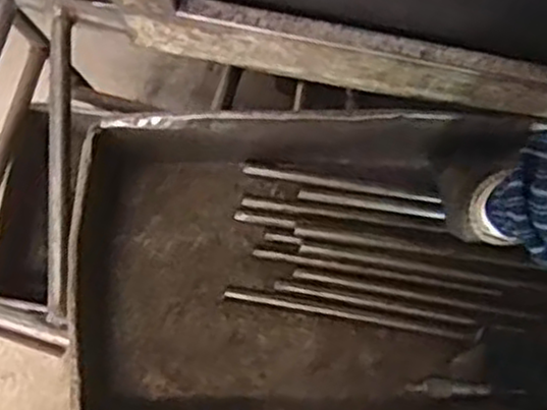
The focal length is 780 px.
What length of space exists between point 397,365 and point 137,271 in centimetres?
27.7

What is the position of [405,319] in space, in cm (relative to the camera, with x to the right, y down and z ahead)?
(13.2, 11.5, 77.6)

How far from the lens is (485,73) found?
65.9 centimetres

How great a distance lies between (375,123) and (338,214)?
4.65 inches

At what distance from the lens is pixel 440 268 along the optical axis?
0.782 m

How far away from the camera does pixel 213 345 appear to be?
0.779 meters

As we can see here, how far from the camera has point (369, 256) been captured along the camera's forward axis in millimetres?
786

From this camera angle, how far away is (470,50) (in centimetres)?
65.6

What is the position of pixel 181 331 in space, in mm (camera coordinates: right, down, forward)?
(-91, 126, 781)

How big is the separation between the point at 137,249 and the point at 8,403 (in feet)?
2.528

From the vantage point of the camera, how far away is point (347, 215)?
80.1 cm

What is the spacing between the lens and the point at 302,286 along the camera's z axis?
2.582ft

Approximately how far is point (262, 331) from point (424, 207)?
20.7 centimetres

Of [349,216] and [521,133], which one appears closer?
[521,133]

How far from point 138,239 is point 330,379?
0.238m

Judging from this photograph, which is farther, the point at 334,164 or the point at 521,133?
the point at 334,164

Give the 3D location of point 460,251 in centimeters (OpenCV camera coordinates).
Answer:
(18.8, 4.7, 77.8)

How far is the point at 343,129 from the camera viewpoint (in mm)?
731

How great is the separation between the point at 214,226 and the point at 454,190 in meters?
0.253

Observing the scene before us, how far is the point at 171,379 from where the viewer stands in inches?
29.98
